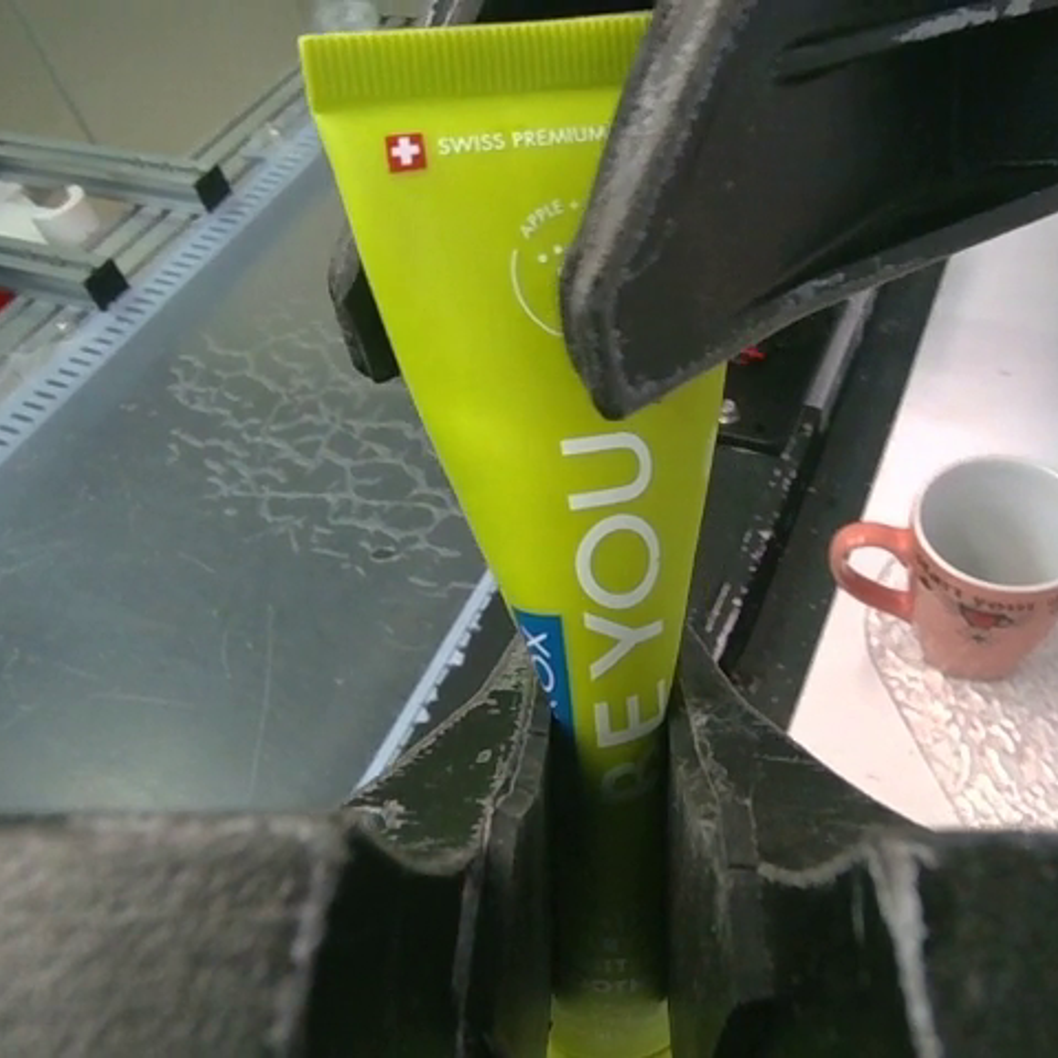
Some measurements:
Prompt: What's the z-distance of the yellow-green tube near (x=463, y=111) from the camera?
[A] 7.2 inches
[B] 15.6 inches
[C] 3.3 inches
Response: C

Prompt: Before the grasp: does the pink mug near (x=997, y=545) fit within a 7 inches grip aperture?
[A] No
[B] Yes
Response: B

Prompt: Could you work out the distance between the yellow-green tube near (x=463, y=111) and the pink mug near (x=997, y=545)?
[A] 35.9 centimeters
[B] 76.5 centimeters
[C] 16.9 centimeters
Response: A

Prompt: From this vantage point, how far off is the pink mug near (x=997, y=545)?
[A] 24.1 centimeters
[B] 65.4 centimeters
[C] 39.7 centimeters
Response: C

